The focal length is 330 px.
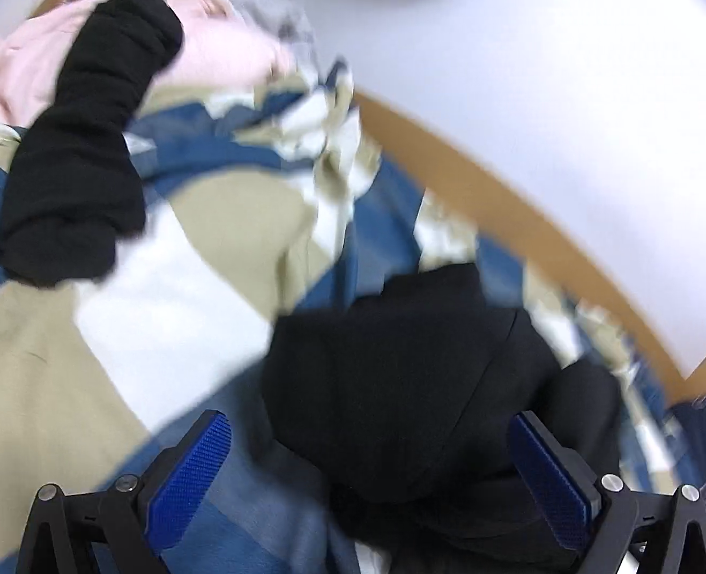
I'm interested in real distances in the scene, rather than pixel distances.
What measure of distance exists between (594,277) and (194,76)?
1.181 m

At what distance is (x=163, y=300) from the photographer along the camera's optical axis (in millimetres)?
208

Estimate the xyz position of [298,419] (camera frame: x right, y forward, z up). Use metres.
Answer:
(-0.026, 0.145, -0.061)

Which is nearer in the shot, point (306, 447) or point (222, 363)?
point (306, 447)

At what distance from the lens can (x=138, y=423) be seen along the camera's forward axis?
130 mm

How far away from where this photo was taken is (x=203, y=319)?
21.5 centimetres

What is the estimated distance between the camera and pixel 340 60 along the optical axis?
707mm

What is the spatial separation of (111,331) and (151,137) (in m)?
0.266

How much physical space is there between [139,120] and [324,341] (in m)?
0.375

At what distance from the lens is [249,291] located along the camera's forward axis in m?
0.265

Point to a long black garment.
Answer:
(75, 141)

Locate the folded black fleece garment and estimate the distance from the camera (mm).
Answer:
(407, 393), 129 mm

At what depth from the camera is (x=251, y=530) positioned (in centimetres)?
11.6

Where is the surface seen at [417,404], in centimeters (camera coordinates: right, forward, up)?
(2.6, 12.7, -4.7)

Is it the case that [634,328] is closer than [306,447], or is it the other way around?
[306,447]

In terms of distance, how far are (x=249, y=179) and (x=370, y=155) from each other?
494mm

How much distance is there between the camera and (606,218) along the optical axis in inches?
32.96

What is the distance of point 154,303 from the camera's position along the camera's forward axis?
0.659 ft

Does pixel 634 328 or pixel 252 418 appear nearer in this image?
pixel 252 418
